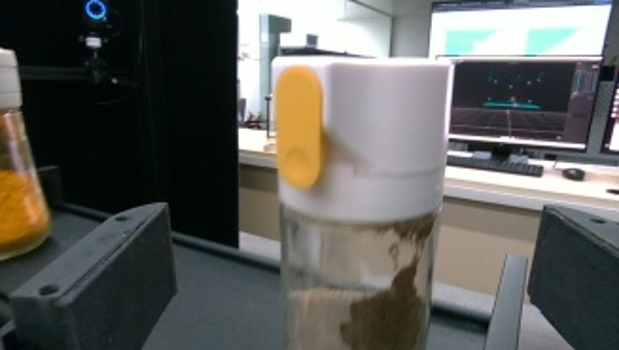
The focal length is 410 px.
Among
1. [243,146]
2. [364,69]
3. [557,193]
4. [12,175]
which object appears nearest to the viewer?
[364,69]

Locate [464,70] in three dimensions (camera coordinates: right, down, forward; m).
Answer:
(0.599, -0.400, 1.597)

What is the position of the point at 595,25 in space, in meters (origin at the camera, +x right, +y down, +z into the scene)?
(2.533, -1.324, 3.654)

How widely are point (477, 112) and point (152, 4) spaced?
48.37 inches

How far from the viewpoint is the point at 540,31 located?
3.85 metres

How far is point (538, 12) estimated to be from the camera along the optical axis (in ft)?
12.56

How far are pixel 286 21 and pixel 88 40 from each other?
398.1cm

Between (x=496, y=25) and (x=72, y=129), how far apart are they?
3.94 meters

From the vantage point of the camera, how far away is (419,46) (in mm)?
5917

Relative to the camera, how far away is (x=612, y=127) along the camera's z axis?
152.9cm

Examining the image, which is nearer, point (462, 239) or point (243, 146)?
point (462, 239)

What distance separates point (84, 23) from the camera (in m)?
1.25

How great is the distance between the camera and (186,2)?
1.40m

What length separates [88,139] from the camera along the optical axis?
133.1 centimetres

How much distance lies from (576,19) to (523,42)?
1.465ft

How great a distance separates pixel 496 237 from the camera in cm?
123.3

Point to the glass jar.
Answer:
(360, 241)
